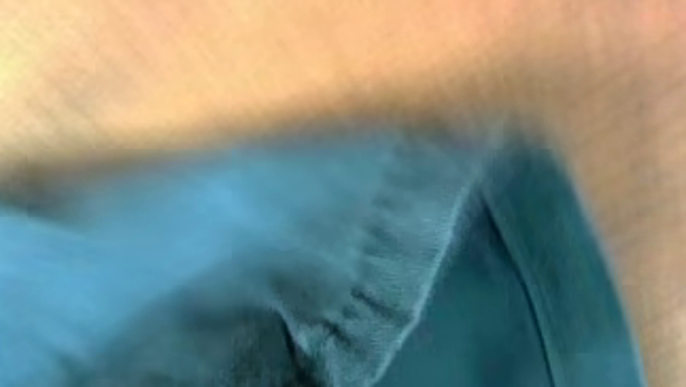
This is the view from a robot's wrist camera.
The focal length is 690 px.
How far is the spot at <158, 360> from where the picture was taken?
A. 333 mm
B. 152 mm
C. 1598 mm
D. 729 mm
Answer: B.
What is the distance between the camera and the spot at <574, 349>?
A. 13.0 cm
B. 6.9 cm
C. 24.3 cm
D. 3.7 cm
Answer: A.
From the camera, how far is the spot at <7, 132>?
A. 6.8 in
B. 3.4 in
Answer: A.
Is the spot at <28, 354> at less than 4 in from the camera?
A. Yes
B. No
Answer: B.
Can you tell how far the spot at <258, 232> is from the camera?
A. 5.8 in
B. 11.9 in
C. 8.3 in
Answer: A.
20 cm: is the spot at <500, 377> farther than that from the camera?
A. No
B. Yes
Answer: A.
